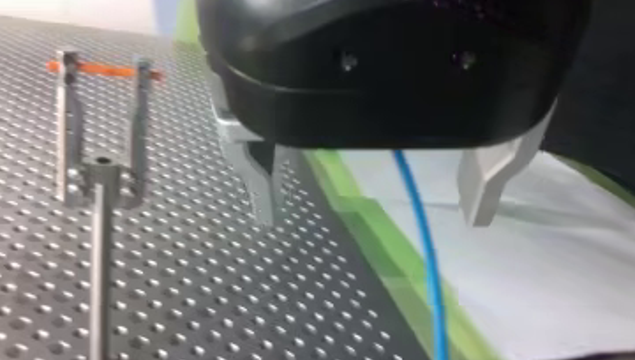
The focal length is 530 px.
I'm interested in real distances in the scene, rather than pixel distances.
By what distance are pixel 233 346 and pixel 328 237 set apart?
5.76 inches

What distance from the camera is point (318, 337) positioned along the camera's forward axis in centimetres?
33.2

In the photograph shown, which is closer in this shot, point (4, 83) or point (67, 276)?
point (67, 276)

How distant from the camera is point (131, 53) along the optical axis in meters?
0.728

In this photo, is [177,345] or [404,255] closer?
[177,345]

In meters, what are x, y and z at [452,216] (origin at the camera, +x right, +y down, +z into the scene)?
(0.133, 0.036, 0.523)

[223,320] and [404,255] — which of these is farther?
[404,255]

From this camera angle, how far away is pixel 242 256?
0.389 meters

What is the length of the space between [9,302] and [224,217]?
16.3 cm

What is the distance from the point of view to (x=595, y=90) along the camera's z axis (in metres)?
0.726

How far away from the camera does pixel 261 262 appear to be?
392mm

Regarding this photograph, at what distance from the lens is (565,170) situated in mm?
733

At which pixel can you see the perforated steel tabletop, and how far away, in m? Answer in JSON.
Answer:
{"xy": [216, 318], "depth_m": 0.328}

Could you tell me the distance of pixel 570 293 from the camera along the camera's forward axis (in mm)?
445

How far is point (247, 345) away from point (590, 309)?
0.287 metres

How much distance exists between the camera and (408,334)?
353 millimetres

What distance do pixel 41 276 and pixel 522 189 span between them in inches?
20.26

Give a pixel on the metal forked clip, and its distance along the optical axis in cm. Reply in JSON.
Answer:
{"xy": [138, 133], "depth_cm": 21.9}

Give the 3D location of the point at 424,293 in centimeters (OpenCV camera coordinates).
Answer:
(8.0, 8.5, 39.7)
